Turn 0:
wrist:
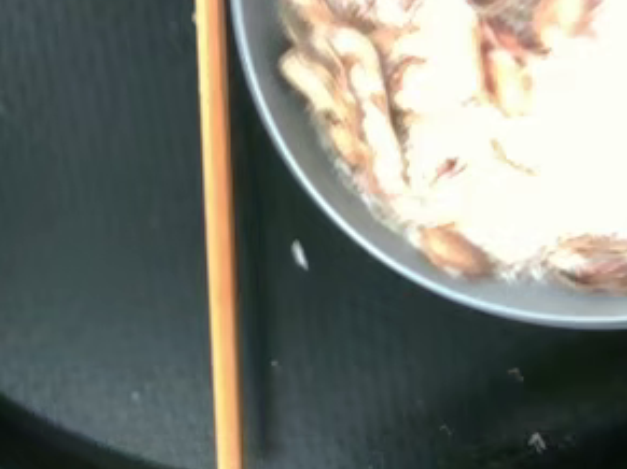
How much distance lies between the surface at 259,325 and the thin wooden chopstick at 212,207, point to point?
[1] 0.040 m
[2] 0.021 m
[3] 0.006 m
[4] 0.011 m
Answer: [1] 0.040 m
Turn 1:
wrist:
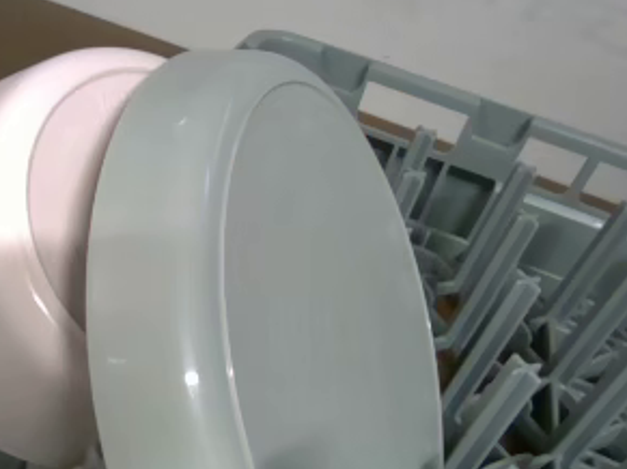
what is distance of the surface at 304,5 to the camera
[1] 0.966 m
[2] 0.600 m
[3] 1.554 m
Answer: [2] 0.600 m
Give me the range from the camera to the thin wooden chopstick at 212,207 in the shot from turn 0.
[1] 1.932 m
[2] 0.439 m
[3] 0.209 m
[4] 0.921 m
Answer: [3] 0.209 m
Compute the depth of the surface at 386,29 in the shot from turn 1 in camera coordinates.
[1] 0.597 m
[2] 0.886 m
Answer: [1] 0.597 m
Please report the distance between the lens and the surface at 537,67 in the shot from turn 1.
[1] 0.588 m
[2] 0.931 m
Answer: [1] 0.588 m
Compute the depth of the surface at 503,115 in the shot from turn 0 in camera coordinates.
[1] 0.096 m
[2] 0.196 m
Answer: [2] 0.196 m
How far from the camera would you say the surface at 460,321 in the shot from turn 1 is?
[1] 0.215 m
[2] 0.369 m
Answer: [2] 0.369 m
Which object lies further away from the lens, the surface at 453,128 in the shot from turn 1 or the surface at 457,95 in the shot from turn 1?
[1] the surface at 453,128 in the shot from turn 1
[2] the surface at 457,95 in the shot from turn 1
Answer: [1] the surface at 453,128 in the shot from turn 1
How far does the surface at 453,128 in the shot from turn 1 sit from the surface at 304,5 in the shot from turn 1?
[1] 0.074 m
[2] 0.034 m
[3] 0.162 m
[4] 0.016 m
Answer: [3] 0.162 m
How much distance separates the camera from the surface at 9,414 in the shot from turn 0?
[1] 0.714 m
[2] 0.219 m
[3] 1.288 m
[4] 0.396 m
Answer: [2] 0.219 m
